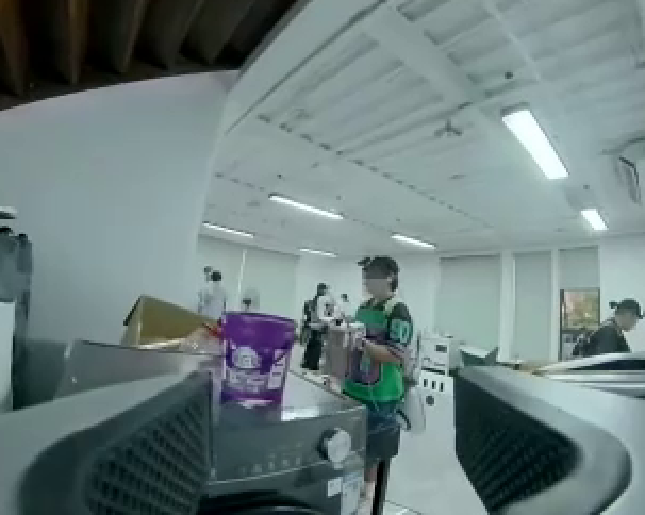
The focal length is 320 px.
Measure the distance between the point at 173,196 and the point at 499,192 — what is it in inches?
142.13

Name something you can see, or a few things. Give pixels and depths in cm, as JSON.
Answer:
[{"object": "knob", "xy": [335, 441], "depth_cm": 59.3}]

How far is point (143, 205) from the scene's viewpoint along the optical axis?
1656 millimetres

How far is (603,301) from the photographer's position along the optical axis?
4.135 meters

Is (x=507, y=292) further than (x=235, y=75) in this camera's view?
Yes

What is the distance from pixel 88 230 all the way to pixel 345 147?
2460 mm

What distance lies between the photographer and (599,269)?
4285 mm

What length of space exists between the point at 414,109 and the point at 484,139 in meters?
0.741

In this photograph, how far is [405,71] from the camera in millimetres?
1933

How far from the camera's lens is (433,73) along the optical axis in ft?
5.349

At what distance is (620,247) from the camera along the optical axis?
13.117 ft

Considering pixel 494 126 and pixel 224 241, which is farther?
pixel 224 241

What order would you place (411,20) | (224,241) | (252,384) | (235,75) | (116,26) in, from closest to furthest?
(252,384), (116,26), (411,20), (235,75), (224,241)

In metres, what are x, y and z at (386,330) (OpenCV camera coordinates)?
(0.370, 0.434, 1.857)

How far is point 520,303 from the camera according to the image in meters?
5.200

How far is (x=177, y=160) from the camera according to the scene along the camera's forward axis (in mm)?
1785

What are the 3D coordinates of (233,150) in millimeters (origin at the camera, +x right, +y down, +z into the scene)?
(-1037, -1224, 3497)

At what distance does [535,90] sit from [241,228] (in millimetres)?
5293
